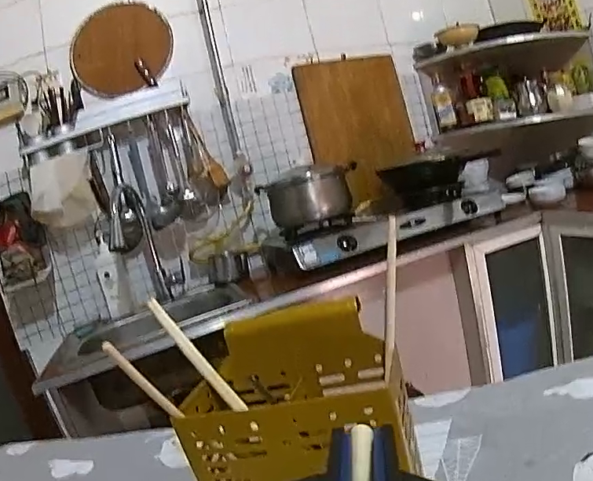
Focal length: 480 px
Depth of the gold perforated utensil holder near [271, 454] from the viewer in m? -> 0.29 meters
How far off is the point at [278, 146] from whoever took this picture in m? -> 1.75 meters
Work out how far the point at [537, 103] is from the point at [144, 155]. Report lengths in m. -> 1.44 meters
